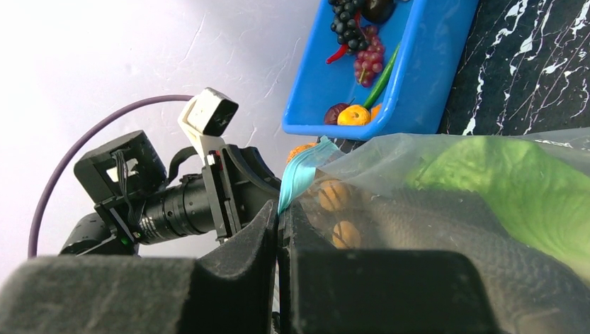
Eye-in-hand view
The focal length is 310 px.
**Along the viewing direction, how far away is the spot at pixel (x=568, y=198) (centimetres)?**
24.2 centimetres

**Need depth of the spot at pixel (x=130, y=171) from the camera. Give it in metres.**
0.294 metres

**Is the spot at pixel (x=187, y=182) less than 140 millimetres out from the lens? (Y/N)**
N

